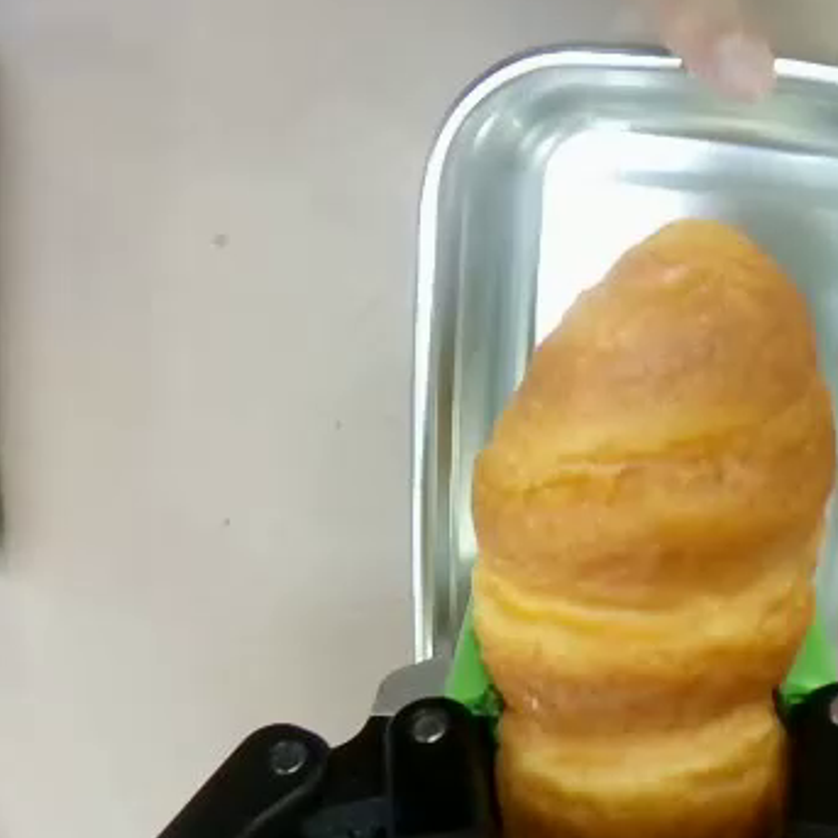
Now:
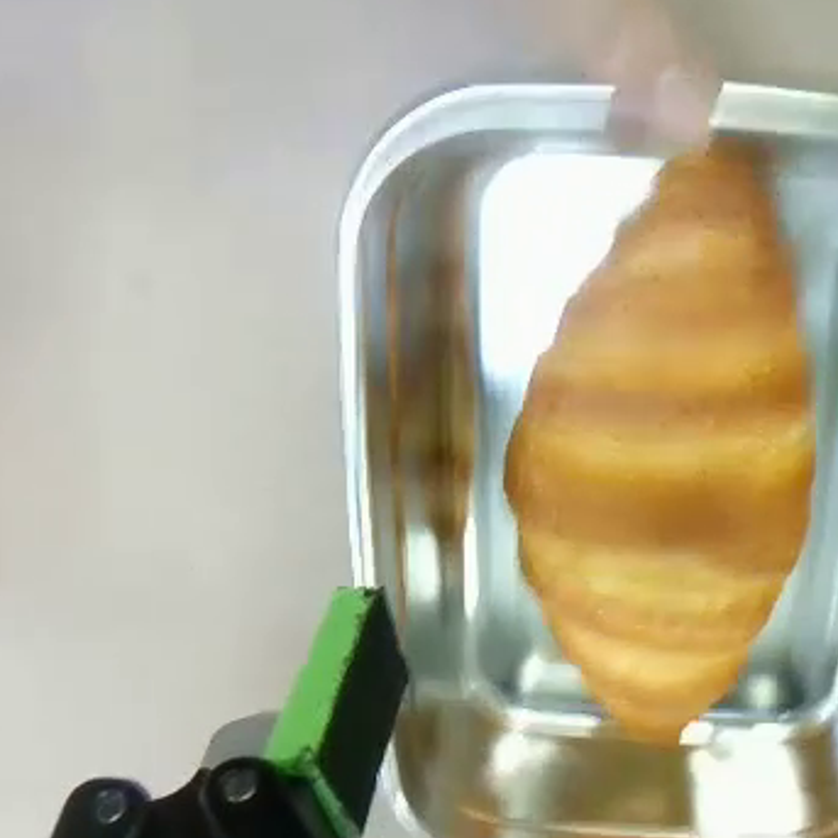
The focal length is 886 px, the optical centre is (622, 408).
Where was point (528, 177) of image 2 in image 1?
[591, 150]
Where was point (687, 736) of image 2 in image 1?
hidden
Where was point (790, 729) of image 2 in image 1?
hidden
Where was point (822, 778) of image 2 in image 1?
out of view
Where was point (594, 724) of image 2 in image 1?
hidden
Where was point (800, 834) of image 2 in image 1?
hidden
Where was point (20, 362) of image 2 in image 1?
[87, 315]
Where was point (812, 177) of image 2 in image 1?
out of view
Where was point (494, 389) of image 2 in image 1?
hidden
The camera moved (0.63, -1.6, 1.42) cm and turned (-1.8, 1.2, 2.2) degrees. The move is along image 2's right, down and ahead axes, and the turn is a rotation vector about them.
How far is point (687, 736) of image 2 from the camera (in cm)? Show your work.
In image 1: hidden, so can't triangulate
Depth by eye ~ 24.2 cm
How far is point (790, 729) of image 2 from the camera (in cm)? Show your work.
In image 1: hidden, so can't triangulate
Depth by eye ~ 24.0 cm
